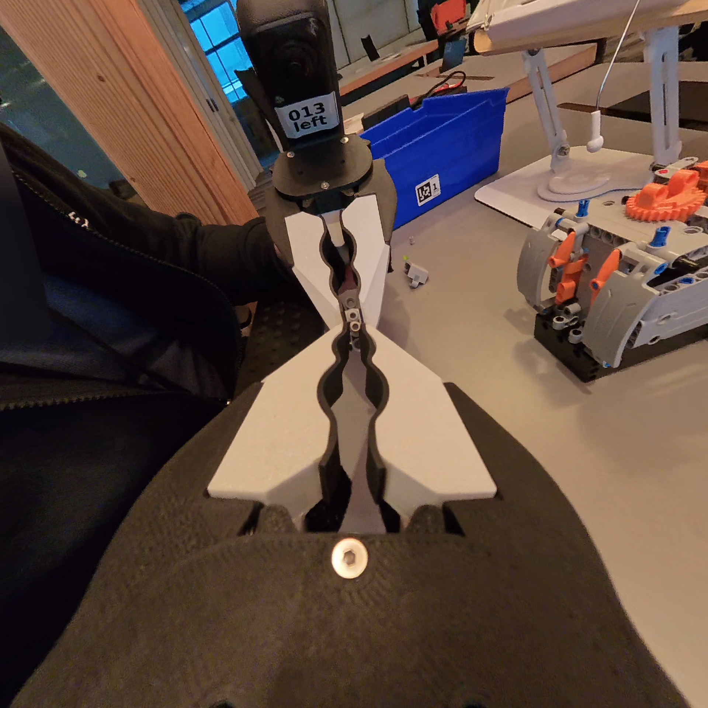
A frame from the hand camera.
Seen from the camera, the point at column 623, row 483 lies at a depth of 16.5 cm.
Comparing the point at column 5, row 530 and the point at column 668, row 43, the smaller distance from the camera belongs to the point at column 5, row 530.
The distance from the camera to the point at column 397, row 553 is 5.0 cm.
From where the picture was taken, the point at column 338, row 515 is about 20.7 cm away.
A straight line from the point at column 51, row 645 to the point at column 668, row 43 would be 59.4 cm long.
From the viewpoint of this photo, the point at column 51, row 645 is 18.1 cm away.
